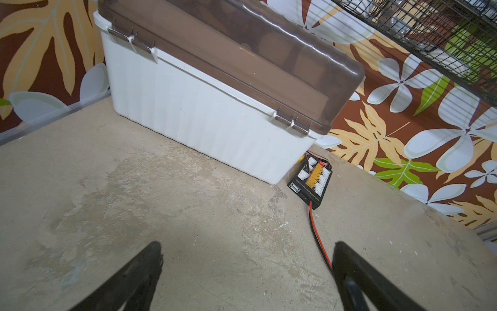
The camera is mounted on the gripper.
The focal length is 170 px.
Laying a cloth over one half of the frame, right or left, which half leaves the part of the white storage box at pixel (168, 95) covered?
Left
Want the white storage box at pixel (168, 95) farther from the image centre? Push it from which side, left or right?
Right
